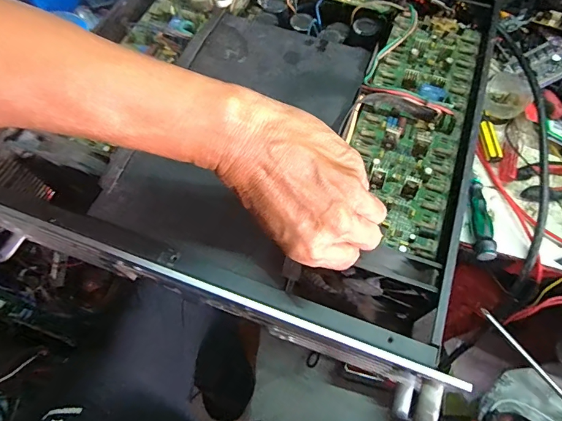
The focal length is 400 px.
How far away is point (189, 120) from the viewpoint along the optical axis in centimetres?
24.3

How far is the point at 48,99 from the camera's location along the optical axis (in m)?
0.223

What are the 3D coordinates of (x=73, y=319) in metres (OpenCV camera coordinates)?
(-0.412, 0.211, 0.878)

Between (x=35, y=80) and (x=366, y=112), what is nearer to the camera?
(x=35, y=80)

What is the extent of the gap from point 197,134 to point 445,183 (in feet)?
0.848

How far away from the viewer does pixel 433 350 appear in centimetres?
30.1

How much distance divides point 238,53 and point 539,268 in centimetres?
41.4

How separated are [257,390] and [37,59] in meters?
0.951

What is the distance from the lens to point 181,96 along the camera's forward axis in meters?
0.239

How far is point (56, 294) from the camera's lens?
861 millimetres

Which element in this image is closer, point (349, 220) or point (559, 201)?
point (349, 220)

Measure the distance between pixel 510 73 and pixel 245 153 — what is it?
18.16 inches

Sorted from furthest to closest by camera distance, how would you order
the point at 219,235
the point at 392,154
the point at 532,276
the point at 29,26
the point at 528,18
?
the point at 528,18 → the point at 532,276 → the point at 392,154 → the point at 219,235 → the point at 29,26

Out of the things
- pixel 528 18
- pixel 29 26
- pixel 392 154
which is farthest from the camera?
pixel 528 18

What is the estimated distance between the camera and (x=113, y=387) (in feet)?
1.883

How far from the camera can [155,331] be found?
2.014 feet

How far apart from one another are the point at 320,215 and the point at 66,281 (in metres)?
0.767

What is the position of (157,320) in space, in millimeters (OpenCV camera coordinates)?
(-174, 154, 619)

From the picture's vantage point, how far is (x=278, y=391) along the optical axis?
3.328 ft

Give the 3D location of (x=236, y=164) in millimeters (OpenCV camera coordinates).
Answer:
(-27, -31, 260)

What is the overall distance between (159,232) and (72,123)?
145 millimetres

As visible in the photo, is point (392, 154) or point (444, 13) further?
point (444, 13)

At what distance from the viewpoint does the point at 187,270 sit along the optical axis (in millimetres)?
340
